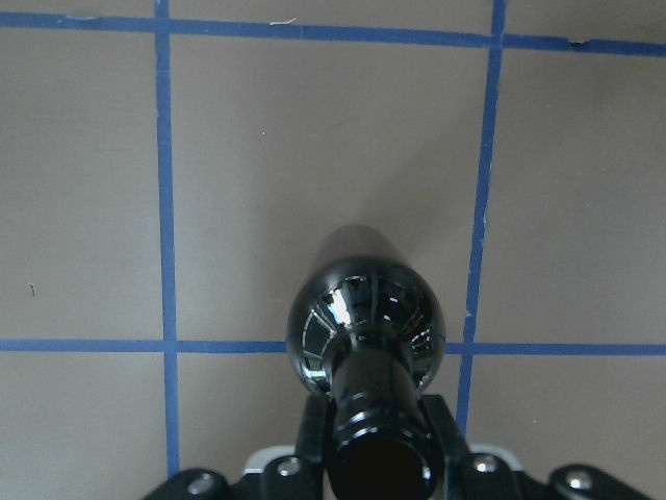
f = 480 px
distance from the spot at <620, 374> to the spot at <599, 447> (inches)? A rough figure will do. 3 in
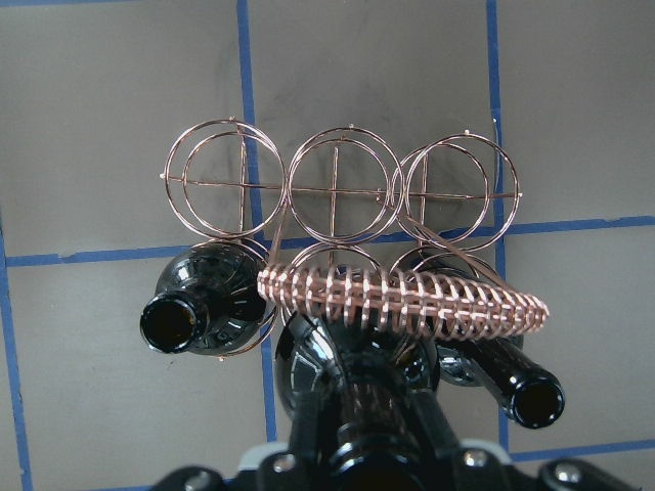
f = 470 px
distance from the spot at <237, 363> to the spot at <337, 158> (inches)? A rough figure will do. 9 in
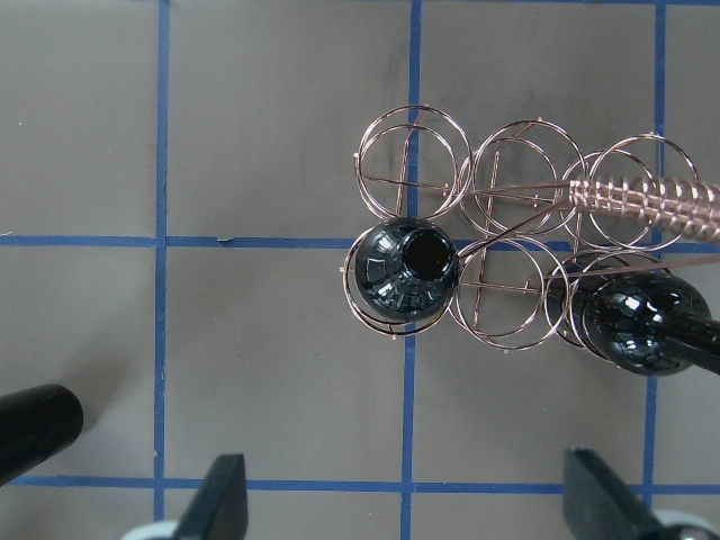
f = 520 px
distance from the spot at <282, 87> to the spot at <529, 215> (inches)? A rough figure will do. 11 in
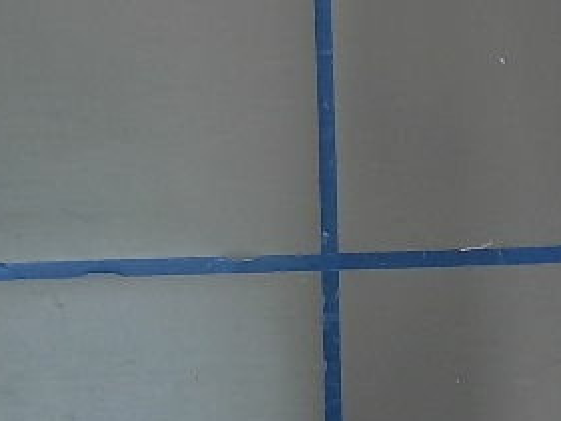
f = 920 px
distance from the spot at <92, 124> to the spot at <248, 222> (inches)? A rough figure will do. 4 in
